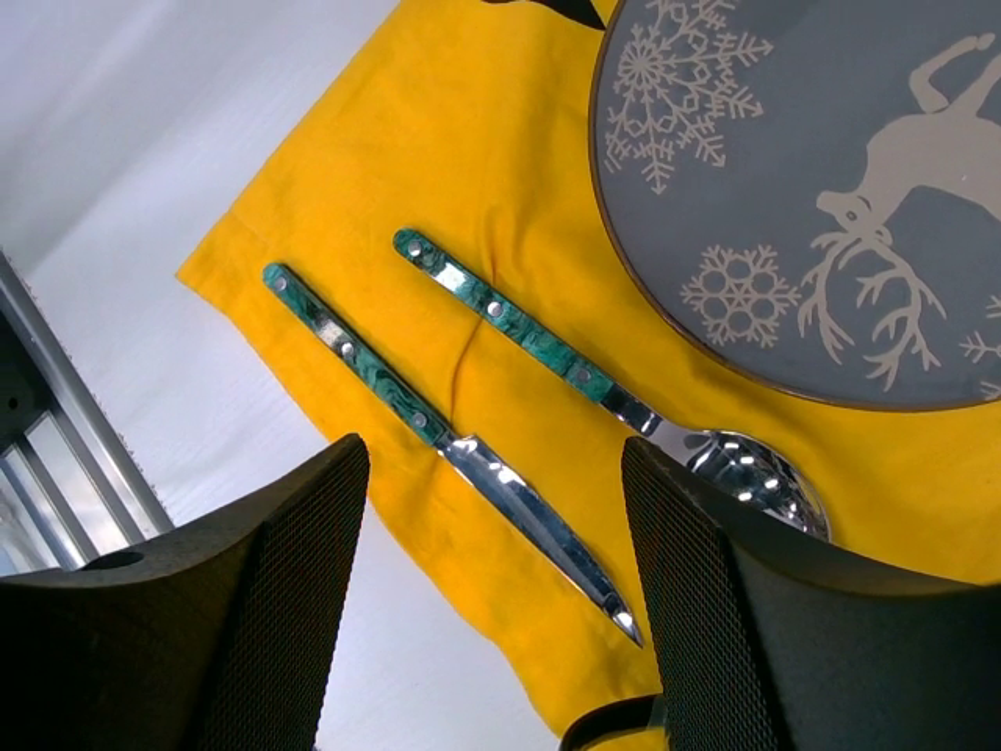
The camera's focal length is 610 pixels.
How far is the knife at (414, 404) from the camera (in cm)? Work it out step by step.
Actual span ≈ 21.9 cm
Endpoints: (268, 267), (626, 605)
Span in the image = √((626 - 268)² + (605 - 267)²) = 492 px
Distance from the camera = focal length · actual span / span in the image = 610 · 21.9 / 492 = 27.2 cm
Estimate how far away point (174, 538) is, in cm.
8.5
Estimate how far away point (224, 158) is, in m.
0.299
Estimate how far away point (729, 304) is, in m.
0.232
